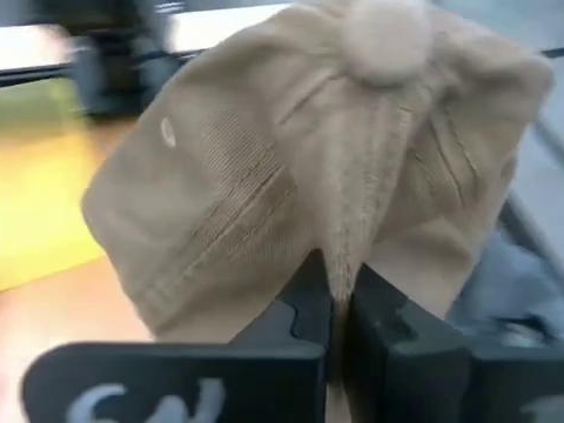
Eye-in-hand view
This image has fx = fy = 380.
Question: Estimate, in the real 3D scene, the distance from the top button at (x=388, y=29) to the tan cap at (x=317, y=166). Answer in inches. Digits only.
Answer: 1.6

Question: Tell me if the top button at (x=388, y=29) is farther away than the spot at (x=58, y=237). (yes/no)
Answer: no

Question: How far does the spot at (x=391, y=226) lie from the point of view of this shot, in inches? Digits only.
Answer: 4.6

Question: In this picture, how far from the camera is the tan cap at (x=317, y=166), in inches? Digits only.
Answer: 4.0

